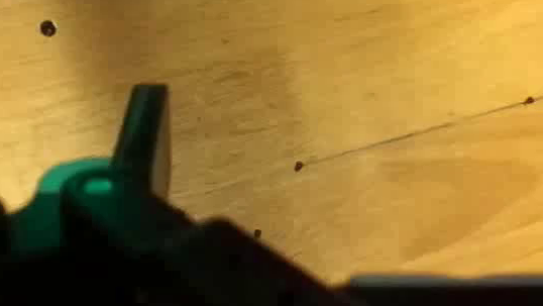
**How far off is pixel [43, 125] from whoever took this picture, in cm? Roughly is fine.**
43

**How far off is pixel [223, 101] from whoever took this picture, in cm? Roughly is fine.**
44

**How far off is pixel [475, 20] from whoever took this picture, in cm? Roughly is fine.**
45

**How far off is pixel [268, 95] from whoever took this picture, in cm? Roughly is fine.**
44

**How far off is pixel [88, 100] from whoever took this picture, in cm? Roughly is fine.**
43

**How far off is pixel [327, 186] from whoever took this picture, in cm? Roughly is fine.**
45

